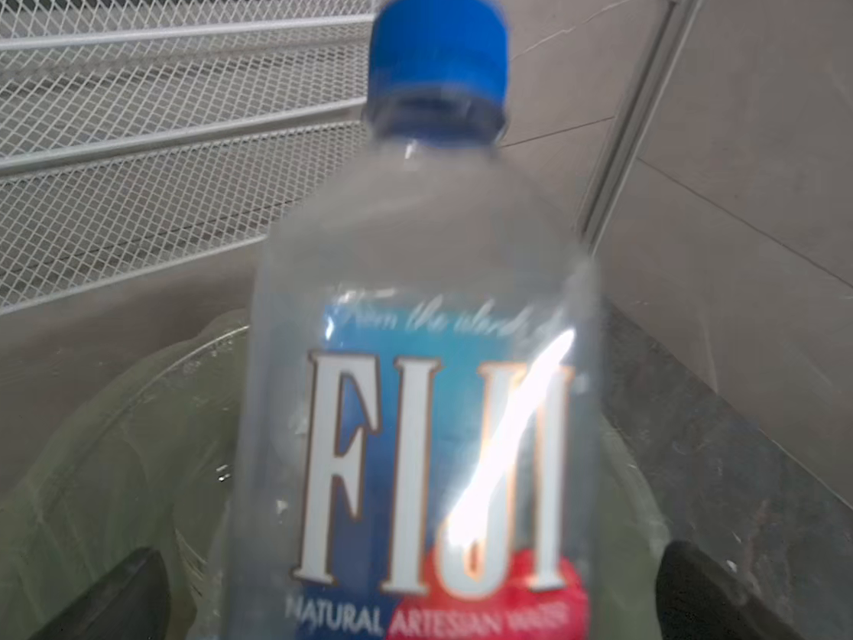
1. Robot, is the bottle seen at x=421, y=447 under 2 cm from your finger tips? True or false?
False
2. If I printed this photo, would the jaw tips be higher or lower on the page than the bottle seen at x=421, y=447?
Lower
